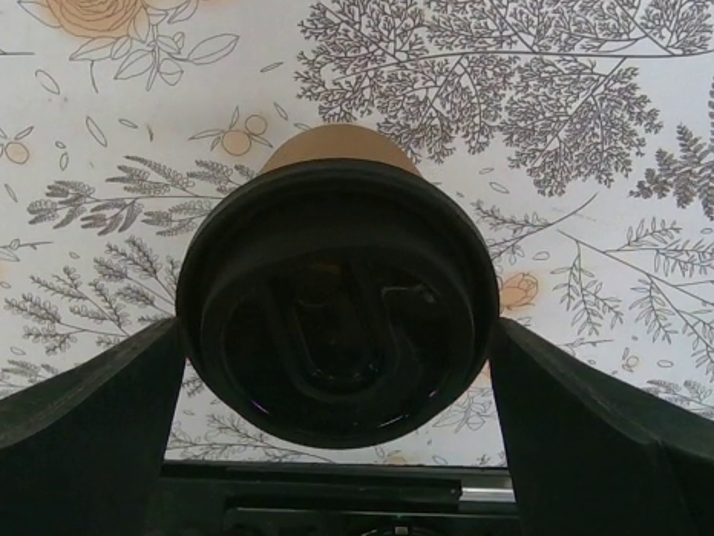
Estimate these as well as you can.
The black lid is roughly 8.1 centimeters across.
